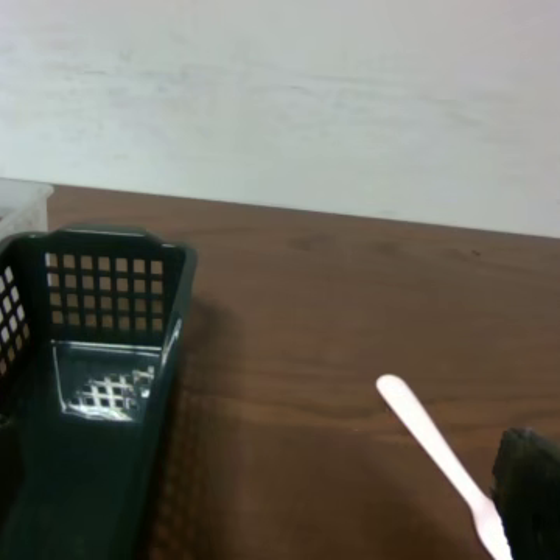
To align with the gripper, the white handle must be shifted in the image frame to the left.
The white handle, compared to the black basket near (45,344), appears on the right side in the image.
